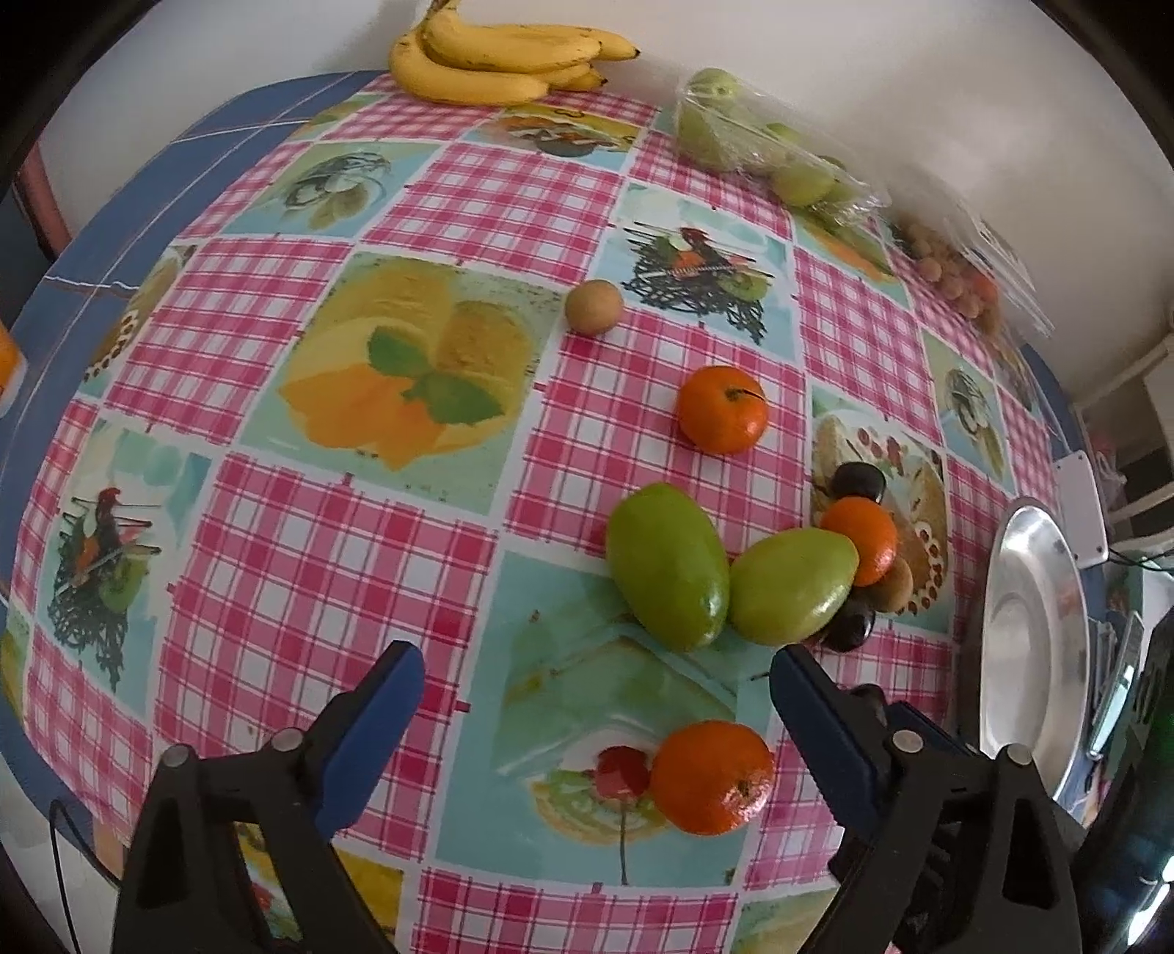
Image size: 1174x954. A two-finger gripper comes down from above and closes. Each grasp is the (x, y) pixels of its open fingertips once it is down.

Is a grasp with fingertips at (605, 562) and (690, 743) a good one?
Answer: No

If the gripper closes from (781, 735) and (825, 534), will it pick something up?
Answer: No

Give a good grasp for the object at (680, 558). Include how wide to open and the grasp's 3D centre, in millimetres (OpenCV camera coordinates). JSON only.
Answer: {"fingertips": [[701, 686], [726, 514]], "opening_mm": 65, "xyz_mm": [44, 29, 158]}

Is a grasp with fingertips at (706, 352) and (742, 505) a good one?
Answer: Yes

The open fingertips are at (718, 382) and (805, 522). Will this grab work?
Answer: No

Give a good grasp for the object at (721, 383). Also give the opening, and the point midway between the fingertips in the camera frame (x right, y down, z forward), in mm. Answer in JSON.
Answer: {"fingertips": [[660, 374], [763, 470]], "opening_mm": 59, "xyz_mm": [50, -40, 182]}

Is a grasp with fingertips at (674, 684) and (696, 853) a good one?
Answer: Yes

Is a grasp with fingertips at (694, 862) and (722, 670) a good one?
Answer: Yes

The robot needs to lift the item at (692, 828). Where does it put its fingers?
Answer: [[649, 842], [740, 694]]

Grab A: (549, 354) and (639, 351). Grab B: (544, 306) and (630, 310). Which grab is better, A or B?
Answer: B

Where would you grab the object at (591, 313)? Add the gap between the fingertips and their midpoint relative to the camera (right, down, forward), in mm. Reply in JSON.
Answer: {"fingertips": [[542, 305], [638, 332]], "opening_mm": 45, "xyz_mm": [-2, -89, 188]}

